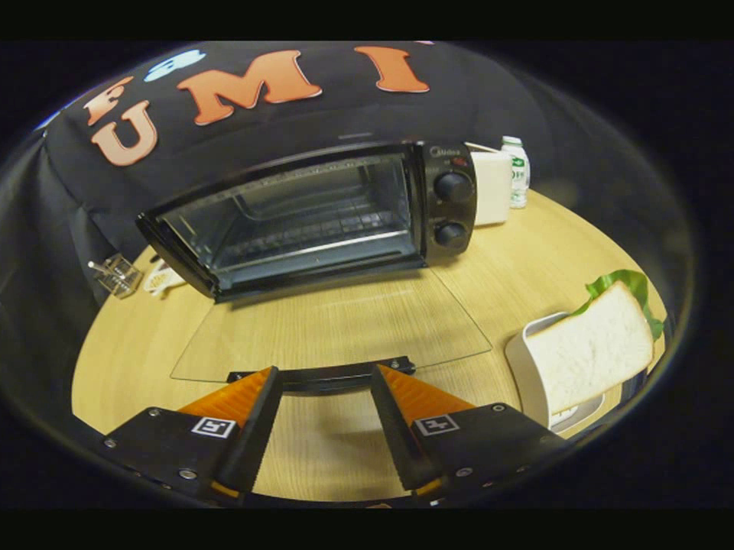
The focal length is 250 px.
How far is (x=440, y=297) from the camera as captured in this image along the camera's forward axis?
11.52 inches

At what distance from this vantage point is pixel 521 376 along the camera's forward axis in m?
0.173

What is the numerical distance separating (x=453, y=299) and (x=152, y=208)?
36.9 centimetres

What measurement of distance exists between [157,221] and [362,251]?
25.7 cm

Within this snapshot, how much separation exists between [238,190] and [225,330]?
0.224m

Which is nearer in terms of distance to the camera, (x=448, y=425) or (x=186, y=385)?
(x=448, y=425)

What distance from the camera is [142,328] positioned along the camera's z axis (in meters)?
0.339

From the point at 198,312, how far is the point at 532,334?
0.474m

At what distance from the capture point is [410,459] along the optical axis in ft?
0.203

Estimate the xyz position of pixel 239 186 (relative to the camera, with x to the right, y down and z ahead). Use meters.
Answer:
(-0.118, -0.101, 0.205)

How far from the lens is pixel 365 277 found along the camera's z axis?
0.336m

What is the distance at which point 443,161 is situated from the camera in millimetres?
202

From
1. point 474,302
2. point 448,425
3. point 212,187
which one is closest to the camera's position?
point 448,425

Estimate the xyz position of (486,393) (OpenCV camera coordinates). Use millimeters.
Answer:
(119, 124, 192)

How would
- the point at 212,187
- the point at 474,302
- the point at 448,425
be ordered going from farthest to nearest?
1. the point at 474,302
2. the point at 212,187
3. the point at 448,425

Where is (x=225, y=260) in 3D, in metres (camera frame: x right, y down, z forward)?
(-0.207, -0.027, 0.327)

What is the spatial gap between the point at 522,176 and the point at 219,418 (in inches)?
21.18

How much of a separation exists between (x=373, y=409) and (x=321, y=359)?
86mm

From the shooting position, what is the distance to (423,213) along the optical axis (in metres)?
0.249

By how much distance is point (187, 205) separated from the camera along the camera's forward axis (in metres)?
0.207

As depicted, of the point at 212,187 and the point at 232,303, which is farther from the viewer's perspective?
the point at 232,303

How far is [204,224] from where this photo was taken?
0.289m

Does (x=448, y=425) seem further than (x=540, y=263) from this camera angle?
No
